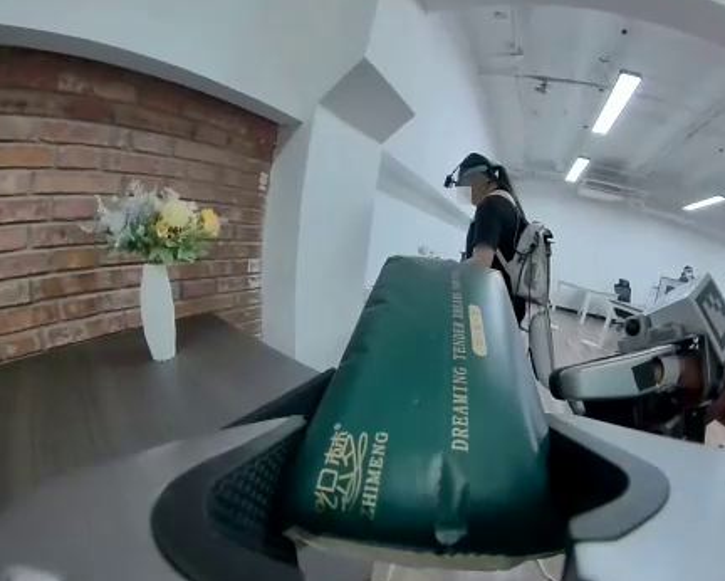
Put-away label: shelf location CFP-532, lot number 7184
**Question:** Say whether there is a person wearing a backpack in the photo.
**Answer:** Yes, there is.

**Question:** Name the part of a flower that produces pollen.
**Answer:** The anther, which is part of the stamen, produces pollen.

**Question:** Let me know the depth of the green packet at (420, 388).
**Answer:** 93 millimeters

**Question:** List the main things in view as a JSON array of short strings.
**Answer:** ["green package", "gripper jaws", "vase", "flowers", "brick wall", "dark tabletop", "person", "backpack", "ceiling lights", "robotic equipment"]

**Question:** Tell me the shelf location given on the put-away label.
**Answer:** The shelf location is CFP-532.

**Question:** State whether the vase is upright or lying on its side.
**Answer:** Upright.

